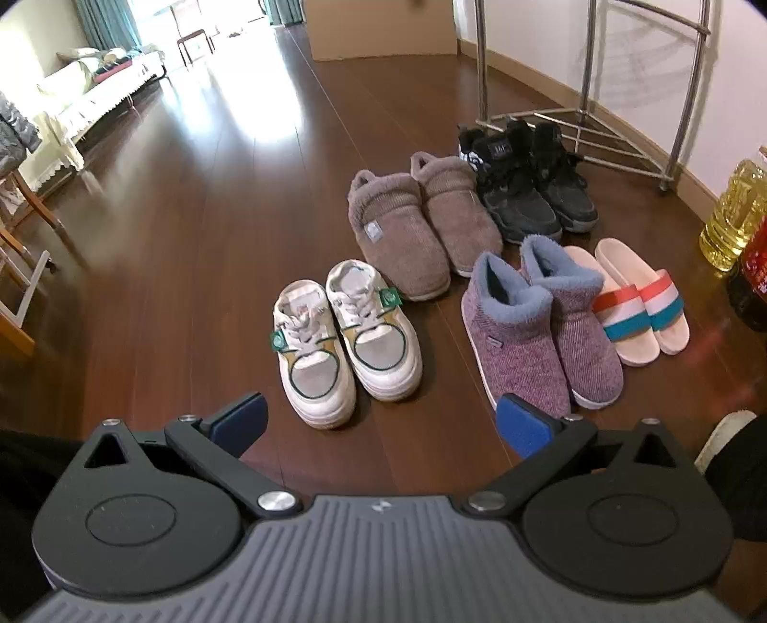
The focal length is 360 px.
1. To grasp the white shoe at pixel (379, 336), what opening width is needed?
9cm wide.
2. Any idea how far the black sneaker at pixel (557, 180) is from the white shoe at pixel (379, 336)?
Just about 44cm.
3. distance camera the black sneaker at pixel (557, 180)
It's roughly 58cm from the lens.
